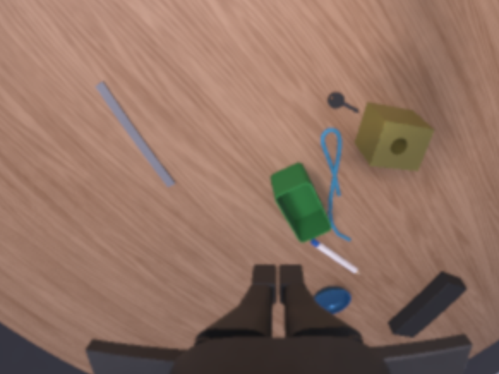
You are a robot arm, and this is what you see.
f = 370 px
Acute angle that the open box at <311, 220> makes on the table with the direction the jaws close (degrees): 66
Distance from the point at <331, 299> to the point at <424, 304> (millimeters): 185
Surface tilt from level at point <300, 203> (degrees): 0
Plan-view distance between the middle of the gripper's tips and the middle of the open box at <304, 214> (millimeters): 187
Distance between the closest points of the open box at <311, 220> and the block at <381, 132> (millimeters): 70
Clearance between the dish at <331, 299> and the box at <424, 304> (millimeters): 144
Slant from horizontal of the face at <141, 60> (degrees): 0
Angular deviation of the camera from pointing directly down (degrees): 34
